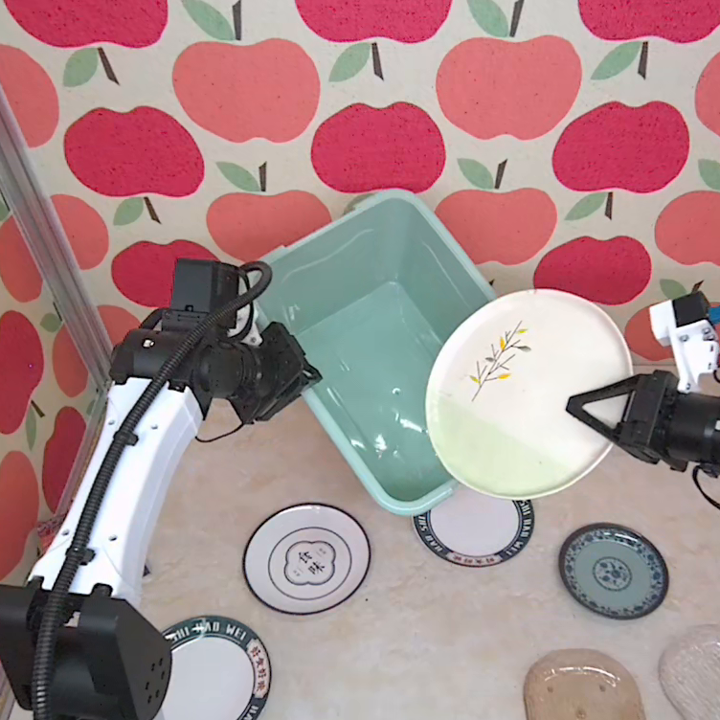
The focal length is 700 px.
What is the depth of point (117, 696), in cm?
48.2
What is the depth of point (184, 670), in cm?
89.2
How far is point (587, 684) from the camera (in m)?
0.888
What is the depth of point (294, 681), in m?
0.891
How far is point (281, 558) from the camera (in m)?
0.998
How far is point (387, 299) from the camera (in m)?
1.034
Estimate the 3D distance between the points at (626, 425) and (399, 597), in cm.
49.9
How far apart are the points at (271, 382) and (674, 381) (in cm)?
38.7
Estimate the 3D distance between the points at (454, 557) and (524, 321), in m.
0.409
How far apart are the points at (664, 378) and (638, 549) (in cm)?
50.7
